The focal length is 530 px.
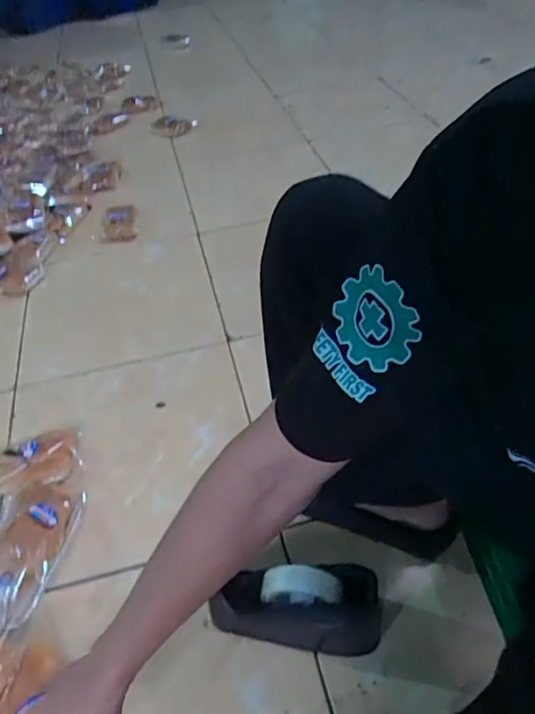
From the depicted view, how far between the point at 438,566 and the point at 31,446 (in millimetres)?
629

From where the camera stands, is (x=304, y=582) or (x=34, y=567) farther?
(x=34, y=567)

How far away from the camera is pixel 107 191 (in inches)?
59.38

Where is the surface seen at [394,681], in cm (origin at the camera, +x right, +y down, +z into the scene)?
(14.7, 37.6, 61.7)

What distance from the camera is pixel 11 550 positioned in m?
0.707

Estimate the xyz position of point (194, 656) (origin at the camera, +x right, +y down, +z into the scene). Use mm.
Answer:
(-88, 360, 641)

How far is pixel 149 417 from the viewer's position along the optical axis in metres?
0.924

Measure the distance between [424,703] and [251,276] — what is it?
0.796 m

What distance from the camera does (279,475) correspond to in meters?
0.373

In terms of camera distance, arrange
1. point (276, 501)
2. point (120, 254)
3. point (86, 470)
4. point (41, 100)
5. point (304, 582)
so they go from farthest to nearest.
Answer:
point (41, 100), point (120, 254), point (86, 470), point (304, 582), point (276, 501)

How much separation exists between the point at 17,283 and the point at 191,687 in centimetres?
93.2

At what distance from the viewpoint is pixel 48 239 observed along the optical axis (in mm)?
1307

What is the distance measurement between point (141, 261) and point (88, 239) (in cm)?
14.8

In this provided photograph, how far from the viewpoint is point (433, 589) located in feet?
2.242

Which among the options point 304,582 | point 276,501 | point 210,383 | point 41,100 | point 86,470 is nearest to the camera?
point 276,501

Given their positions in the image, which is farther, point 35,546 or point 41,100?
point 41,100

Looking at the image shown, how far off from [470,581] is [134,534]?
1.520 ft

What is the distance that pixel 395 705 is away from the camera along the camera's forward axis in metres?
0.603

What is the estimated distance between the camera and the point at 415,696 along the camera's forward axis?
1.997 ft

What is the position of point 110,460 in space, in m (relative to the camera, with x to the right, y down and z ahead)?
(-0.254, 0.166, 0.860)

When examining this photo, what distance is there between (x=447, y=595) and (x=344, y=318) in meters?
0.524

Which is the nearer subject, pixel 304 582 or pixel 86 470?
pixel 304 582

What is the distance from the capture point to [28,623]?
65.5cm
